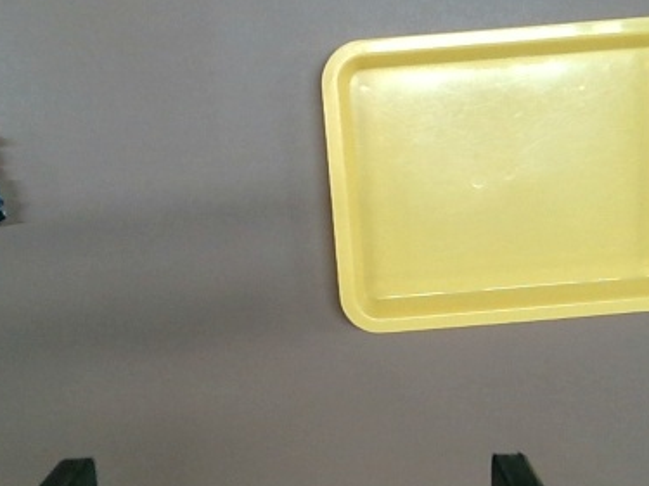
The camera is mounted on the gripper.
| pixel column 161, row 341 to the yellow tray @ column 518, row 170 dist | 376 mm. |
